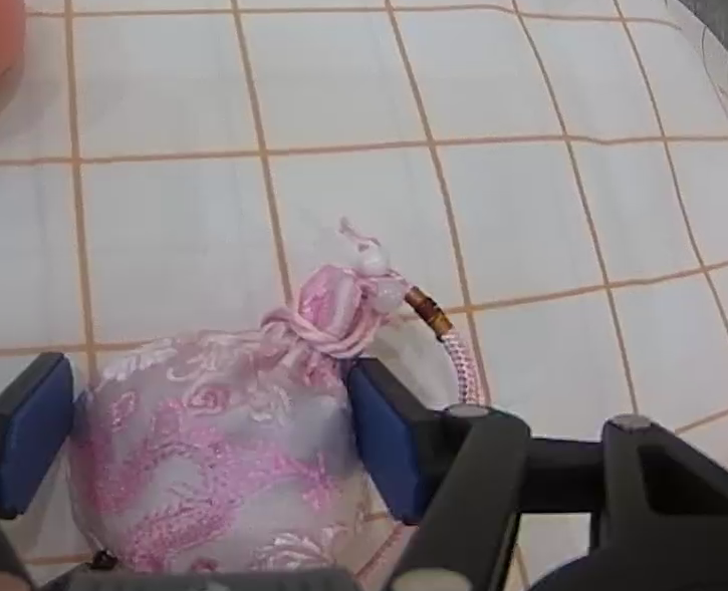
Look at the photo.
In this image, which is closer: the spot at <697, 350> or the pink embroidered pouch @ <226, 449>?
1) the pink embroidered pouch @ <226, 449>
2) the spot at <697, 350>
1)

Compare the spot at <496, 463> with the spot at <24, 229>: which one is closer to the camera?
1) the spot at <24, 229>
2) the spot at <496, 463>
2)

i need the depth for the spot at <429, 155>
1) 14.3 cm
2) 20.3 cm
2)

Can you estimate how far the spot at <582, 233> is from the pink embroidered pouch @ <226, 449>?
1) 9.0 cm
2) 13.8 cm
2)

Work out how far the spot at <572, 275> is from the camera's viewpoint.
1) 45.6 cm
2) 20.8 cm
3) 99.8 cm
2)

